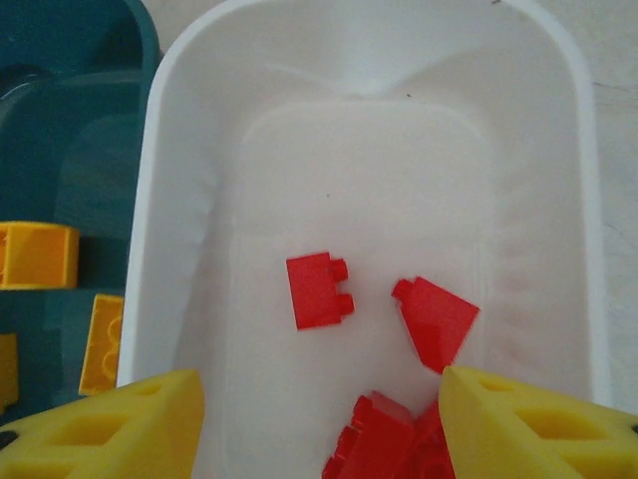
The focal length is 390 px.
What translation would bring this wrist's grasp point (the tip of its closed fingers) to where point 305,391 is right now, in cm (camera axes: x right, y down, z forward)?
(-0.6, 4.0, 10.1)

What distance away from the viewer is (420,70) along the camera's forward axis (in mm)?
189

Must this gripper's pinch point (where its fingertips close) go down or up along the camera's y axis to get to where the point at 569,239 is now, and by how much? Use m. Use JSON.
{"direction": "up", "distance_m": 0.035}

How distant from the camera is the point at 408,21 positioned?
16.4 centimetres

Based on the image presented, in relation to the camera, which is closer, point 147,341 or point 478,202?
point 147,341

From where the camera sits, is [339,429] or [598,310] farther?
[339,429]

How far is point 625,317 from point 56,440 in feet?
0.726

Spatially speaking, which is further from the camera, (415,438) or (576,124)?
(415,438)

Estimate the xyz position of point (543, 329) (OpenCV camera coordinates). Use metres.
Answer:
(0.091, 0.035, 0.154)

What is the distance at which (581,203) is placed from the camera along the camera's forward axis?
0.132m

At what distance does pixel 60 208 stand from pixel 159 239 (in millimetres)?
121

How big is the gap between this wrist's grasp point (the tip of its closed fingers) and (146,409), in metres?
0.039

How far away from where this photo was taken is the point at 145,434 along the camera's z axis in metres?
0.064

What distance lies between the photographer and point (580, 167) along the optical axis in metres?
0.133

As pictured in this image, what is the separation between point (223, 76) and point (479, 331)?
0.170 metres

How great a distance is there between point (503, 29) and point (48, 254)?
0.756ft

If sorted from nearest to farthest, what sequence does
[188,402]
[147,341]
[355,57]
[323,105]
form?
1. [188,402]
2. [147,341]
3. [355,57]
4. [323,105]

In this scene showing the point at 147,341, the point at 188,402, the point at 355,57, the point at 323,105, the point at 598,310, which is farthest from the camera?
the point at 323,105

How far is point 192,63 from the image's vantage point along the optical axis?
0.528 feet

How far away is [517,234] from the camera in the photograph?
0.174m

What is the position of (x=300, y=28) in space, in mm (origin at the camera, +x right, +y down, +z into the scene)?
(-6, -91, 167)

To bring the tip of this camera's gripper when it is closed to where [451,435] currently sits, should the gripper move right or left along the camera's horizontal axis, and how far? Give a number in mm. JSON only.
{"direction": "right", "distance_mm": 29}

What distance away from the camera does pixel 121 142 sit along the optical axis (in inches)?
9.10

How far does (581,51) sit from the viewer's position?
20.0cm

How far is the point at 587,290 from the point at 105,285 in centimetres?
22.8

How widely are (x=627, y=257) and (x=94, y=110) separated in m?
0.301

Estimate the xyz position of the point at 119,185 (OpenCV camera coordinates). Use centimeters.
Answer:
(-11.4, -3.3, 22.8)
